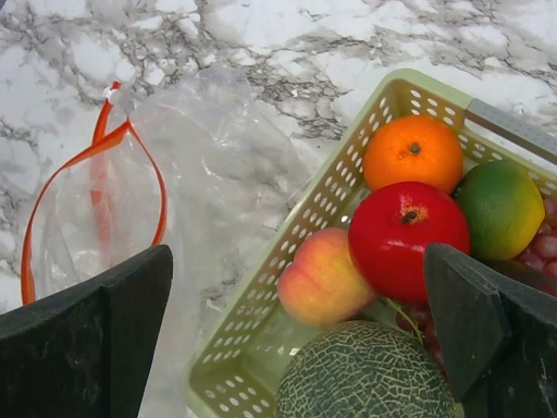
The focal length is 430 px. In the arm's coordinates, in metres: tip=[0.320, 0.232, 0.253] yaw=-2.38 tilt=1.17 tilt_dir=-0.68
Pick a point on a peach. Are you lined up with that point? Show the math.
Peach: at (322, 290)
Spot straight below the gripper: (364, 283)
Gap right in the image: about -0.032 m
Gap up in the image: about -0.004 m
Image right, in the arm's axes = (cos(yaw), sin(yaw)) = (cos(-2.38), sin(-2.38)) = (-0.724, -0.690)
Image up, in the arm's axes = (-sin(yaw), cos(yaw)) = (0.690, -0.724)
Move = gap right * image right + gap up * image up = -0.032 * (-0.724, -0.690) + (-0.004) * (0.690, -0.724) = (0.020, 0.025) m
Target = tip + move = (0.320, 0.232) + (0.020, 0.025) = (0.340, 0.257) m
Length of the move = sqrt(0.020^2 + 0.025^2) = 0.032 m
Lined up (within 0.02 m)? 0.032 >= 0.02, so no
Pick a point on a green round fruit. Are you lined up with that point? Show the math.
Green round fruit: at (361, 393)
Spot straight below the gripper: (364, 283)
Gap right in the image: about 0.000 m
Gap up in the image: about -0.065 m
Image right, in the arm's axes = (cos(yaw), sin(yaw)) = (cos(-2.38), sin(-2.38)) = (-0.724, -0.690)
Image up, in the arm's axes = (-sin(yaw), cos(yaw)) = (0.690, -0.724)
Move = gap right * image right + gap up * image up = 0.000 * (-0.724, -0.690) + (-0.065) * (0.690, -0.724) = (-0.045, 0.047) m
Target = tip + move = (0.320, 0.232) + (-0.045, 0.047) = (0.275, 0.279) m
Length of the move = sqrt((-0.045)^2 + 0.047^2) = 0.065 m
Lined up (within 0.02 m)? 0.065 >= 0.02, so no
